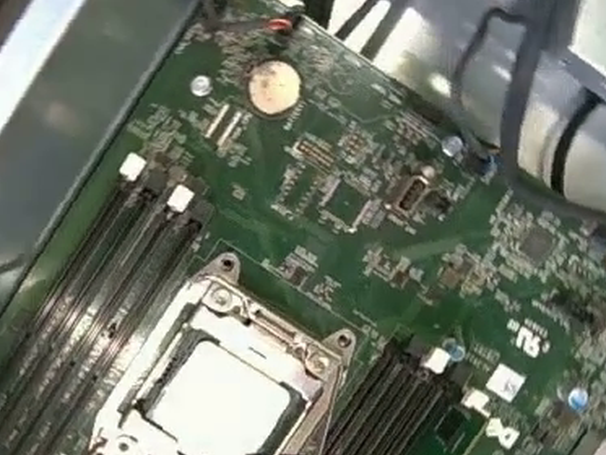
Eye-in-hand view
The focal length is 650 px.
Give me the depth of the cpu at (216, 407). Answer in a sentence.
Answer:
I'd say 25.0cm.
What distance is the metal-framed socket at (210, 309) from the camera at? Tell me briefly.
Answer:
Close to 25.0cm.
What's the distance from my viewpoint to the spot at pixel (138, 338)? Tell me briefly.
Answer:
Close to 25.1cm.
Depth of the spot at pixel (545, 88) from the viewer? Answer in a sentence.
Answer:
I'd estimate 28.2cm.
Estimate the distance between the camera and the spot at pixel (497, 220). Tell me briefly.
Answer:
Estimated at 27.0cm.
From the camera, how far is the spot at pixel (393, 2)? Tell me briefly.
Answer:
Somewhere near 27.3cm.
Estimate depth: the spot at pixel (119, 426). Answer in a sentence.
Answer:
It's about 24.7cm away.
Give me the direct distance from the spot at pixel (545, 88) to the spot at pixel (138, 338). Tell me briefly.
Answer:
Looks like 19.8cm.
